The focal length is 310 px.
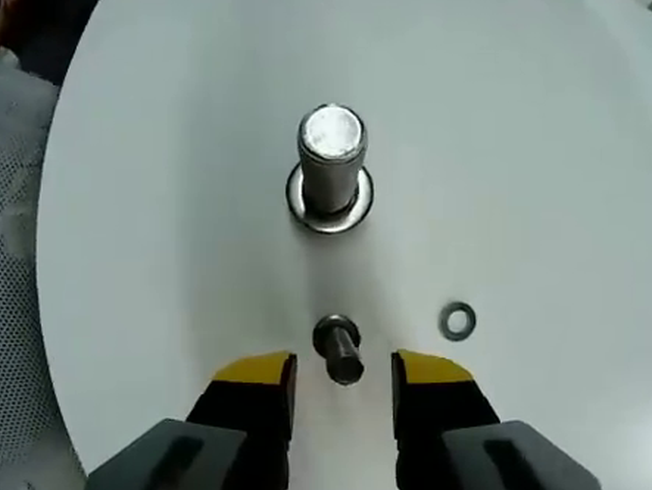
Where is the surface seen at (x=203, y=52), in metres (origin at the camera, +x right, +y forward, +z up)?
(-0.078, 0.158, 0.120)

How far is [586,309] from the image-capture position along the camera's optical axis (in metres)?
0.14

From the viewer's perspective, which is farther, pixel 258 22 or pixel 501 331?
pixel 258 22

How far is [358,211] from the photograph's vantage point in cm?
12.9

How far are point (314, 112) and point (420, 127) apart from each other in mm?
94

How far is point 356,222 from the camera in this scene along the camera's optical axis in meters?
0.13

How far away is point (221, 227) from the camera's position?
14.2 centimetres

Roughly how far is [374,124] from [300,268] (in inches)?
3.22

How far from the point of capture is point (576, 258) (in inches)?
5.56

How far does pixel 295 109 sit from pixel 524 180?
0.13 meters

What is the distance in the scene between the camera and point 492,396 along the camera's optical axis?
0.13 meters

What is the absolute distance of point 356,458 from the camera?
5.00 inches

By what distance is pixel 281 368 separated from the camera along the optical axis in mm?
96

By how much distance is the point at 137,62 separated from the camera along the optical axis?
15.8cm

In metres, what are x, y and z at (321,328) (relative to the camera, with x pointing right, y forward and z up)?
(-0.002, 0.134, -0.037)

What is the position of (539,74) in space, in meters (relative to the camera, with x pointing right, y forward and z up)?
(0.155, 0.159, 0.119)

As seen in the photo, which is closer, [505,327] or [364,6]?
[505,327]

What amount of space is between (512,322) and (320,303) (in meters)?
0.10

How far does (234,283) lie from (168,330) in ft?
0.14

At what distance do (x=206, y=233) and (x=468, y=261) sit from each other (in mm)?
128

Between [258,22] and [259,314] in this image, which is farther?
[258,22]
